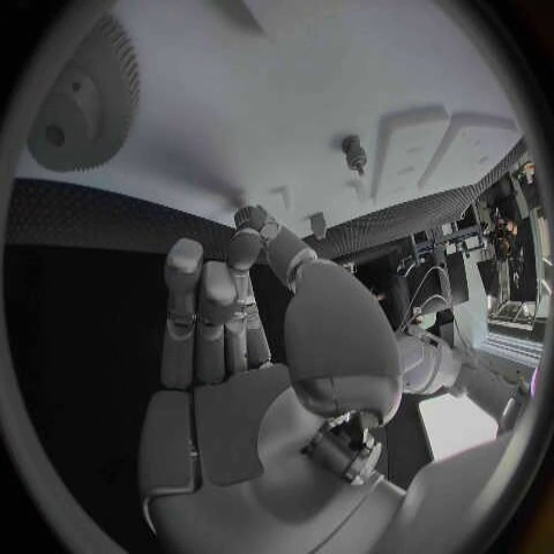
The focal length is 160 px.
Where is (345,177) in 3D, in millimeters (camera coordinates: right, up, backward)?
(67, 73, -121)

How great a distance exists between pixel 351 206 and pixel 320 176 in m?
0.09

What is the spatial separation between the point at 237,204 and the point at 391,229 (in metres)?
0.40

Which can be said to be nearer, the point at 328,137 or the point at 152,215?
the point at 328,137

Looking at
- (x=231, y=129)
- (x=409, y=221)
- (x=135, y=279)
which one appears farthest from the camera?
(x=409, y=221)

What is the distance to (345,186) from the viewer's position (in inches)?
5.34

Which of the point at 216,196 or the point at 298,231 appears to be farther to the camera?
the point at 298,231

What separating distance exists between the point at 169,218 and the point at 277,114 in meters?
0.12

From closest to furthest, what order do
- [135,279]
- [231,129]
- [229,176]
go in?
[231,129]
[229,176]
[135,279]

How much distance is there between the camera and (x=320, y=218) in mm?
183

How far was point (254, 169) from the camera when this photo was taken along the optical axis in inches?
3.87

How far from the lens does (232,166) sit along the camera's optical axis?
3.61 inches

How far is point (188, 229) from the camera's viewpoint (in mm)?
160

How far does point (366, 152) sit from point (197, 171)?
0.12 metres

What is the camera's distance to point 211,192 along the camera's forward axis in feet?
0.36

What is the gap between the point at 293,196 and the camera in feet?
0.47

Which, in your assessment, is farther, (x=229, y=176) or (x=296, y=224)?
(x=296, y=224)

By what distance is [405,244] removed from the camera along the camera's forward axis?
0.93 m

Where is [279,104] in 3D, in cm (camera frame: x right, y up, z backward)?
(0.4, 6.7, -5.7)

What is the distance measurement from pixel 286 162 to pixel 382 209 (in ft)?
0.66

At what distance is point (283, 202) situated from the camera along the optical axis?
0.15 metres

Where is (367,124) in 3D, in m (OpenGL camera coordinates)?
(0.059, 0.075, -0.067)

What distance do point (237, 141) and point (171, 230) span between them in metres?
0.12
